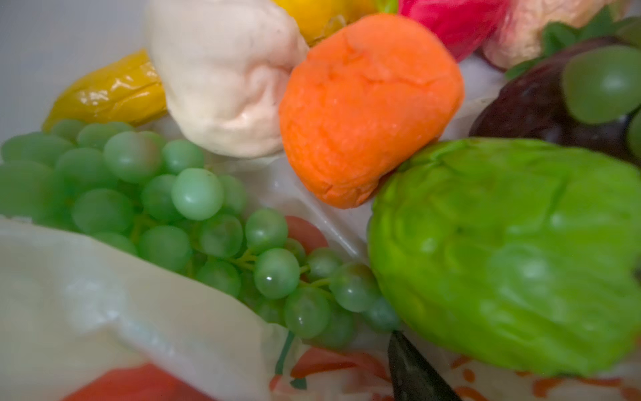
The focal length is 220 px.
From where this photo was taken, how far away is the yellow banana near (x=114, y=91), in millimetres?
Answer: 128 mm
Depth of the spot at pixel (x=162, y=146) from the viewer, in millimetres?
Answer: 101 mm
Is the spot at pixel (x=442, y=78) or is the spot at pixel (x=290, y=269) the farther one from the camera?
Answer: The spot at pixel (x=290, y=269)
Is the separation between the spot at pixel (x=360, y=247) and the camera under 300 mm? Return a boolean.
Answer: True
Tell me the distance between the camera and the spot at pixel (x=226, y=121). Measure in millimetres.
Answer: 92 mm
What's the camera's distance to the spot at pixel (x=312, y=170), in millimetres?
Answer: 81 mm
